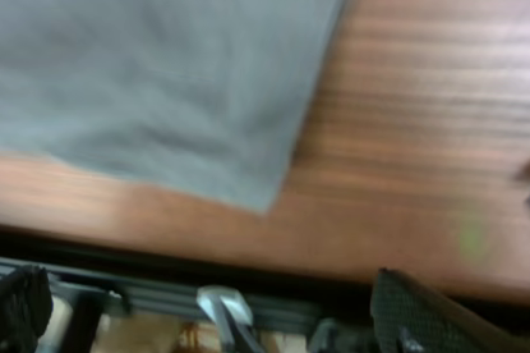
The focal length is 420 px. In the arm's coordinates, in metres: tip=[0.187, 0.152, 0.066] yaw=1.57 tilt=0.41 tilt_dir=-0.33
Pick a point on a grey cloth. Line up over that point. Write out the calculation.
Grey cloth: pixel (93, 35)
Going straight down, the gripper lands at: (242, 71)
Offset right in the image ≈ -0.053 m
Offset up in the image ≈ 0.011 m
Image right, in the arm's axes = (cos(yaw), sin(yaw)) = (cos(1.57), sin(1.57)) = (0.001, 1.000)
Image up, in the arm's axes = (-sin(yaw), cos(yaw)) = (-1.000, 0.001)
Move = offset right × image right + offset up × image up = -0.053 × (0.001, 1.000) + 0.011 × (-1.000, 0.001) = (-0.011, -0.053) m
Target = tip + move = (0.187, 0.152) + (-0.011, -0.053) = (0.176, 0.099) m
Length of the move = √((-0.011)² + (-0.053)²) = 0.054 m
Lined up before the move (within 0.02 m)? 0.054 ≥ 0.02, so no
